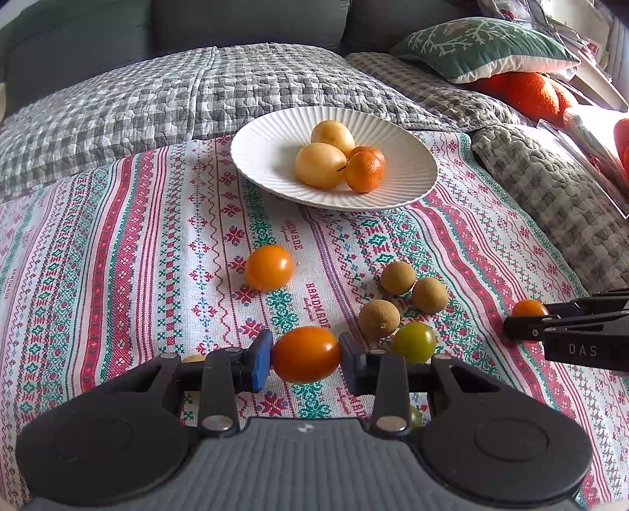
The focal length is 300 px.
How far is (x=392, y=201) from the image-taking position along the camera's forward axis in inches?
9.32

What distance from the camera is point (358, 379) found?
9.7 cm

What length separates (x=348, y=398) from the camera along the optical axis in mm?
164

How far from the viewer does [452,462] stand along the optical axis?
1.68 inches

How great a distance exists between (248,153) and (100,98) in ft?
1.054

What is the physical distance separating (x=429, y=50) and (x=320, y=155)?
474mm

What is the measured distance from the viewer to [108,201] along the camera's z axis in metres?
0.256

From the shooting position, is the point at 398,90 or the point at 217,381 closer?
the point at 217,381

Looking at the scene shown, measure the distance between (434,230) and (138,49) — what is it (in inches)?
34.67

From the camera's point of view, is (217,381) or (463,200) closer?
(217,381)

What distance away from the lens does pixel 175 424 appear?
53mm

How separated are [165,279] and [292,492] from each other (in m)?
0.195

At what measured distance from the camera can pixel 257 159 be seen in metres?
0.273

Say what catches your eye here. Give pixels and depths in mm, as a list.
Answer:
- loose orange tomato [269,267]: 199 mm
- green tomato [414,341]: 168 mm
- white plate [258,157]: 277 mm
- brown round fruit [379,318]: 178 mm

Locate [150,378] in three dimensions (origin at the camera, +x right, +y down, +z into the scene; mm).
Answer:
(-52, 39, 78)

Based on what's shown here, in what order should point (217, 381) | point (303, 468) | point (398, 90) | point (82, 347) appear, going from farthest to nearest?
point (398, 90)
point (82, 347)
point (217, 381)
point (303, 468)

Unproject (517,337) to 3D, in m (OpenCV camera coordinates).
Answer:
(0.150, 0.058, 0.173)

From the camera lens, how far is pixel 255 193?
278 millimetres
